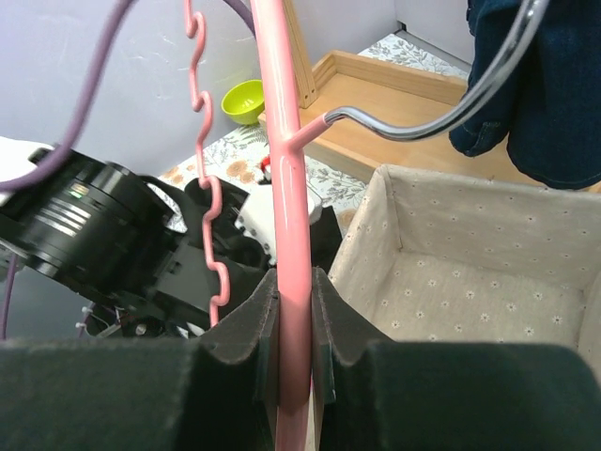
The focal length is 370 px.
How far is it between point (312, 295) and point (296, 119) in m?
0.058

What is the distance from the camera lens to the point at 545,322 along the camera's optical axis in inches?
16.91

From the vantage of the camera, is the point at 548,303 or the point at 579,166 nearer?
the point at 579,166

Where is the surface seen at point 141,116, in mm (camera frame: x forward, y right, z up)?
(768, -334, 238)

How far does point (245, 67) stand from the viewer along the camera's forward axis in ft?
2.618

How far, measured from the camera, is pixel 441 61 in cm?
75.6

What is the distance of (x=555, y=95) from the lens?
0.826 ft

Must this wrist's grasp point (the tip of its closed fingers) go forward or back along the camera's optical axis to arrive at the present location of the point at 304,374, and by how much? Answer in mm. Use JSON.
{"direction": "back", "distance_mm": 40}

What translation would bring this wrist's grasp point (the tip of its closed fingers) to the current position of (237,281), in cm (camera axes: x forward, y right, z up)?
(7.2, -3.7, -1.2)

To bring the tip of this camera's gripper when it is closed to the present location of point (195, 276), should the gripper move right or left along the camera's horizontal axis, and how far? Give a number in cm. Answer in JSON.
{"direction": "left", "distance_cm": 6.4}

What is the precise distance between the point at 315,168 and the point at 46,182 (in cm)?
51.1

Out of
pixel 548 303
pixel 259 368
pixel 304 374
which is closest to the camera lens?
pixel 259 368

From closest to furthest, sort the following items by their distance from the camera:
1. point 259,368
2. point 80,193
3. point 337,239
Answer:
point 259,368 → point 80,193 → point 337,239

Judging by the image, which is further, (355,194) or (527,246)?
(355,194)

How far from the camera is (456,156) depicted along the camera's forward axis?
60.3cm

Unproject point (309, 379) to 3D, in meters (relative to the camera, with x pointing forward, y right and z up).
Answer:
(0.111, 0.003, -0.045)

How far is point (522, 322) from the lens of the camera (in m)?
0.437

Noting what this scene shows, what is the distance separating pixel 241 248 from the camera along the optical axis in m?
0.335

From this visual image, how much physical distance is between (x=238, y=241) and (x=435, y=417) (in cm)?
31.3

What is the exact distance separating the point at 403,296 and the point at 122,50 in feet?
2.134

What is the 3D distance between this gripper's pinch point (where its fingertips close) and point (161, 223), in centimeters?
14.7

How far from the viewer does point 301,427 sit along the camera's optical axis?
4.26 inches

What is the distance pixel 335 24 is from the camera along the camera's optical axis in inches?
32.58

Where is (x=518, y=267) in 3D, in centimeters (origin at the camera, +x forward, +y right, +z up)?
(44.4, 26.4, -4.6)

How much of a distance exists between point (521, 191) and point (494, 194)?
0.025m

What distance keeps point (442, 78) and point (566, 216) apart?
39.9 centimetres

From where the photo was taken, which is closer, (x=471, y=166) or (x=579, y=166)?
(x=579, y=166)
